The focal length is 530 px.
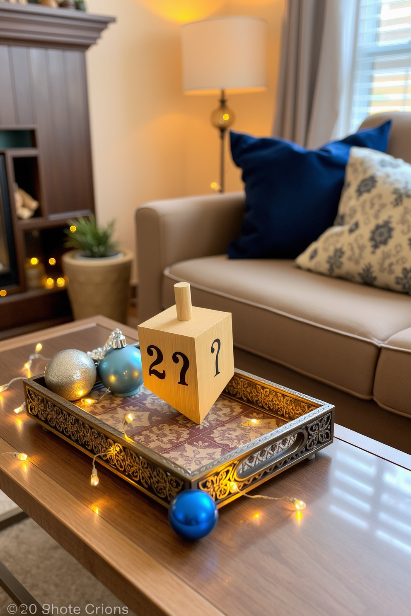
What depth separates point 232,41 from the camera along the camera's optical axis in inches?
94.1

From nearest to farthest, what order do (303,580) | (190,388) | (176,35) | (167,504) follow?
(303,580), (167,504), (190,388), (176,35)

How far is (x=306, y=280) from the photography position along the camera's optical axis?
1629 mm

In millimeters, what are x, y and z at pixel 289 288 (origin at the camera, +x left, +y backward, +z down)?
(-246, -1548, -58)

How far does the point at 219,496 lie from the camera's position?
2.31 feet

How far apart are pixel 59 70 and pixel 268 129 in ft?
3.90

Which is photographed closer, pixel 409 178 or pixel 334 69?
pixel 409 178

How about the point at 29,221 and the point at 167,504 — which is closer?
the point at 167,504

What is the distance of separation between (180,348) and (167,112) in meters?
2.63

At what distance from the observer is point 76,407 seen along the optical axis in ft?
2.81

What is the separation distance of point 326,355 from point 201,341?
2.02 ft

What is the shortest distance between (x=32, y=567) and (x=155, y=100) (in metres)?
2.59

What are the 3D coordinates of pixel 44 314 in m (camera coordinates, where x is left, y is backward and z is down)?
(0.76, -2.52, 0.03)

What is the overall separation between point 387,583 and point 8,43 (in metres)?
2.27

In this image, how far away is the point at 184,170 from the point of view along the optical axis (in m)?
3.36

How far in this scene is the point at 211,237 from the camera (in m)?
2.03

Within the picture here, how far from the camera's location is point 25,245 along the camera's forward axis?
2.53 meters

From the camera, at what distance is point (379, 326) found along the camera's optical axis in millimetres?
1287

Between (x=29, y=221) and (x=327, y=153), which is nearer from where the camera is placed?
(x=327, y=153)

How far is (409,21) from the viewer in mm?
2248

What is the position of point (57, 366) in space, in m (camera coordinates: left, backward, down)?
(0.26, -0.93, 0.10)

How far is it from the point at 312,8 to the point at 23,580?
96.8 inches

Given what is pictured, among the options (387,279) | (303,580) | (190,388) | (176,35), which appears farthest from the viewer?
(176,35)
